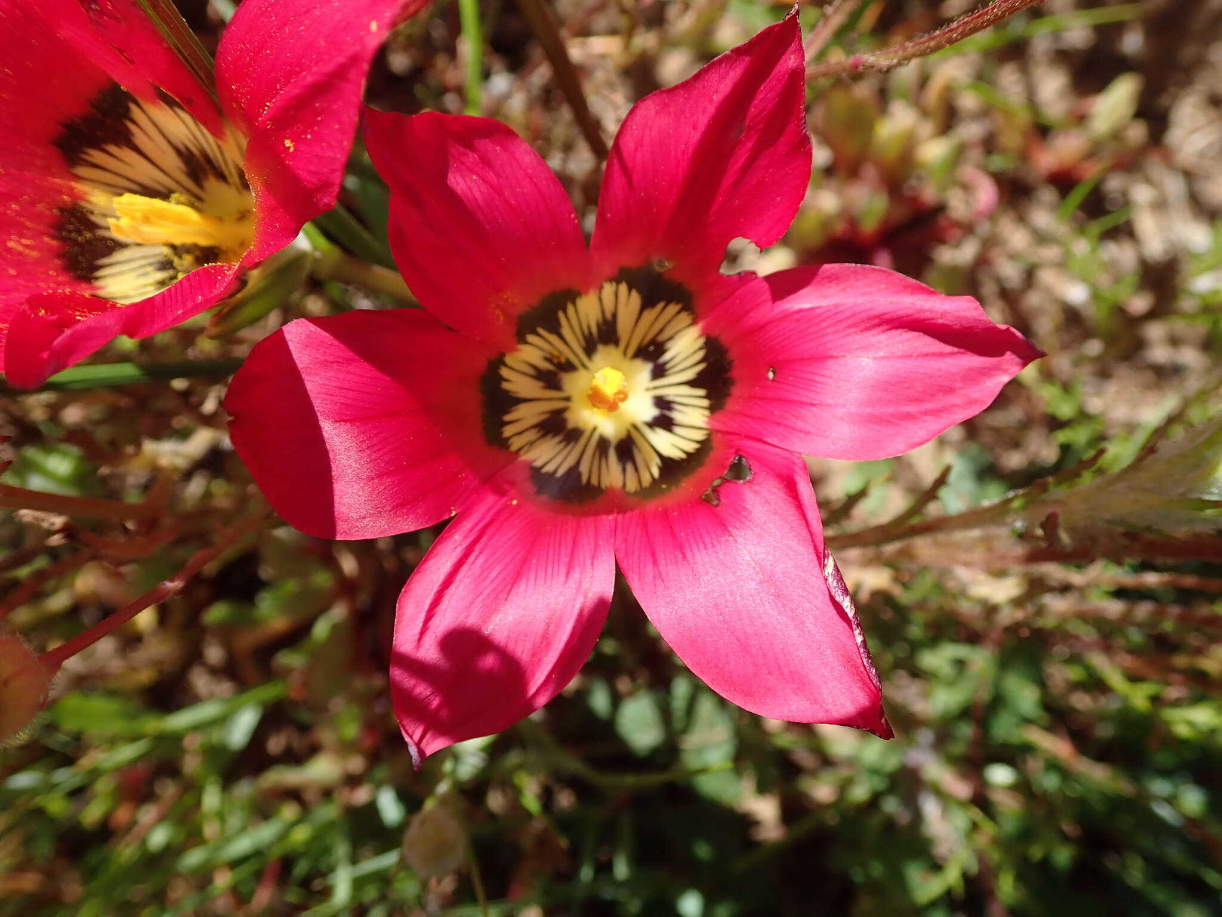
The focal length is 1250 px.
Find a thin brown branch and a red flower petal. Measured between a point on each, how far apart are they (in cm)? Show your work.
Thin brown branch: at (156, 592), depth ~ 9.4 cm
Red flower petal: at (857, 360), depth ~ 9.5 cm
Offset in the image plane ~ 5.6 cm
Depth offset = 9.5 - 9.4 = 0.1 cm
Straight-line distance = sqrt(offset in the image plane**2 + depth offset**2) = sqrt(5.6**2 + 0.1**2) = 5.6 cm
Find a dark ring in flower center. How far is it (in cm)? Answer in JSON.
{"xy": [607, 390], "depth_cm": 11.1}
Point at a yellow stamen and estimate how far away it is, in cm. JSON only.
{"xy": [177, 224], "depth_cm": 10.1}
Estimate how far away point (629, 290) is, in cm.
10.7
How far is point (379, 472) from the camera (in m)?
0.092
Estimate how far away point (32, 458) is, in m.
0.131
